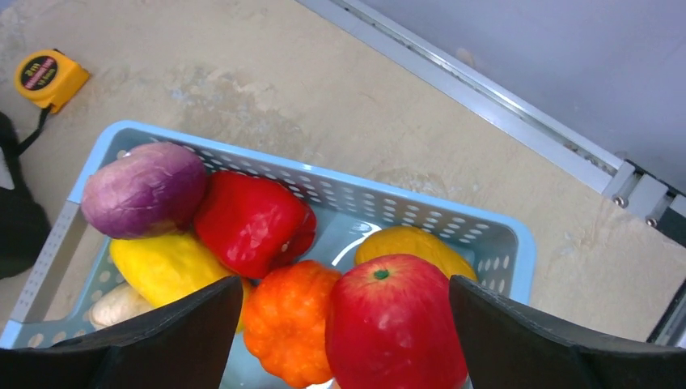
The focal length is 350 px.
deeper of the purple vegetable at pixel <146, 189> and the yellow fruit at pixel <166, 267> = the yellow fruit
the red apple at pixel <397, 328>-to-red pepper at pixel <250, 221> depth gap = 82 millimetres
the basket at pixel <323, 173> distance from viewpoint = 221 millimetres
est. distance the purple vegetable at pixel <146, 189> to the red apple at pixel <397, 328> = 162 millimetres
